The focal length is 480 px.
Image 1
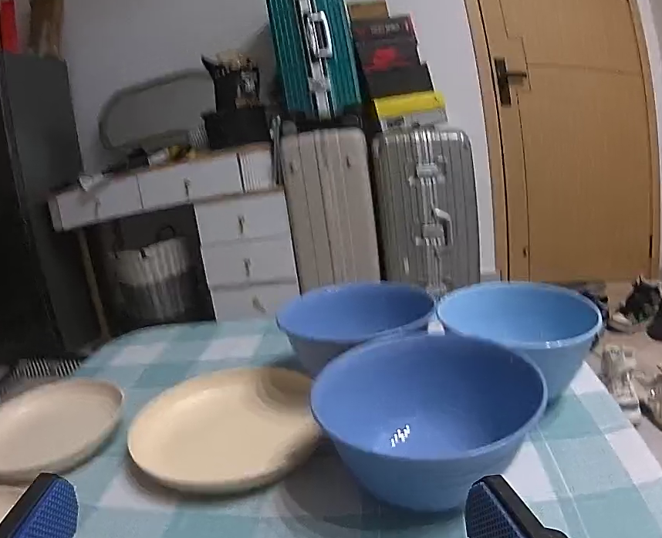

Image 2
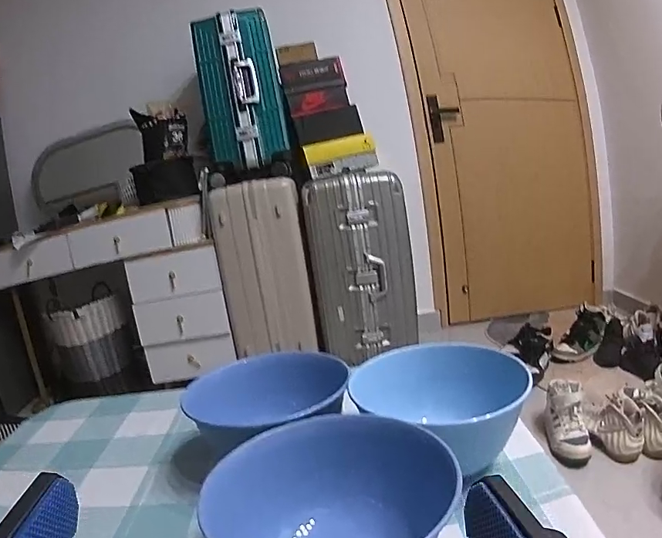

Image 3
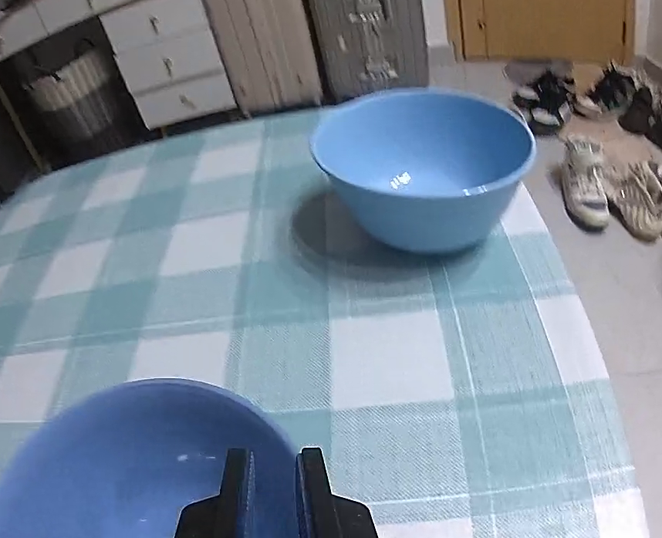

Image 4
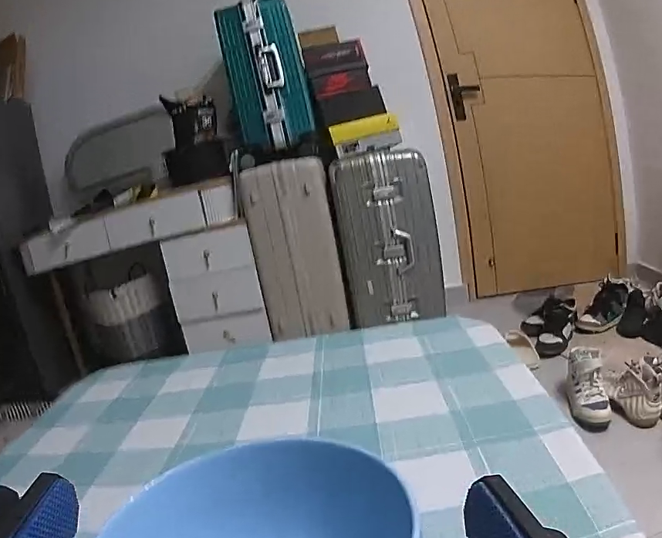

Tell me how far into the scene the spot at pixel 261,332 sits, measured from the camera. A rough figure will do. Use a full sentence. Seen from the camera, the spot at pixel 261,332 lies at a depth of 1.8 meters.
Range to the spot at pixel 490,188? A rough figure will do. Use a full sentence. The spot at pixel 490,188 has a depth from the camera of 2.1 meters.
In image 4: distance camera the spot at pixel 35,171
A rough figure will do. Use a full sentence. The spot at pixel 35,171 has a depth from the camera of 2.0 meters.
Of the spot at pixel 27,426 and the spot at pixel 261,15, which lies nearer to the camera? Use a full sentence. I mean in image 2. Measured from the camera, the closer of the spot at pixel 27,426 and the spot at pixel 261,15 is the spot at pixel 27,426.
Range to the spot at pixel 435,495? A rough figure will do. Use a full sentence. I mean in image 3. The camera depth at the spot at pixel 435,495 is 0.2 meters.
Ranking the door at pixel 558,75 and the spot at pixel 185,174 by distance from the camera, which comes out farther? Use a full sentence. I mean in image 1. Out of the door at pixel 558,75 and the spot at pixel 185,174, the one further from the camera is the door at pixel 558,75.
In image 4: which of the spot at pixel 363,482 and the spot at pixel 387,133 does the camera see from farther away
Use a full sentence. Between the spot at pixel 387,133 and the spot at pixel 363,482, the one that lies farther from the camera is the spot at pixel 387,133.
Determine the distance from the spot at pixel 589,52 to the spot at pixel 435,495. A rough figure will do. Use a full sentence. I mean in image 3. The vector from the spot at pixel 589,52 to the spot at pixel 435,495 has a length of 2.3 meters.
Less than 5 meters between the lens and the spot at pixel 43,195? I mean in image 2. Yes.
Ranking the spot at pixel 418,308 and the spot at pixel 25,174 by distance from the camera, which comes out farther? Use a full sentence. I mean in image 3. From the camera's viewpoint, the farther of the spot at pixel 418,308 and the spot at pixel 25,174 is the spot at pixel 25,174.
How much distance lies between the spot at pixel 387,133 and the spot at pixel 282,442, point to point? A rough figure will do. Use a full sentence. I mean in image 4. Taking depth into account, the spot at pixel 387,133 and the spot at pixel 282,442 are 1.6 meters apart.
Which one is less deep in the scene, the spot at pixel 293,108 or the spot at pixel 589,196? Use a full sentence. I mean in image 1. Of the two, the spot at pixel 293,108 and the spot at pixel 589,196, the one nearest the camera is the spot at pixel 293,108.
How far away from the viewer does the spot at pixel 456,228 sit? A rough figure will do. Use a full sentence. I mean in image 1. From where the picture was taken, the spot at pixel 456,228 is about 1.6 meters away.
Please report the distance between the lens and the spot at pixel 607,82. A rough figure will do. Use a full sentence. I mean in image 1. From the lens, the spot at pixel 607,82 is about 1.9 meters away.
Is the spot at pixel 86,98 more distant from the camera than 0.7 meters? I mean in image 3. Yes.
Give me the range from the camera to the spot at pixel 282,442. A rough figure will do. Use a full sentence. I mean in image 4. The spot at pixel 282,442 has a depth from the camera of 0.3 meters.
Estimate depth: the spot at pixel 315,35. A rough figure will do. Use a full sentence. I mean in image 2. The z-distance from the camera to the spot at pixel 315,35 is 1.9 meters.
